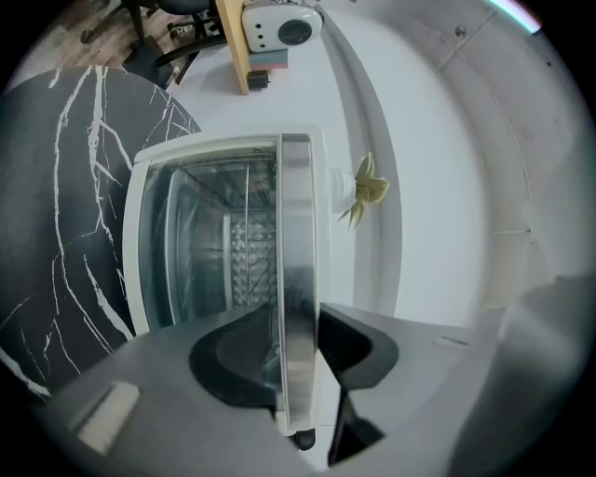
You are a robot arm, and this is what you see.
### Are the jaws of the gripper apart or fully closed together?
Apart (open)

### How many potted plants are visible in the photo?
One

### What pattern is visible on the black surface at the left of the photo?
White marble-like veins

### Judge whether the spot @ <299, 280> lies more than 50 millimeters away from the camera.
yes

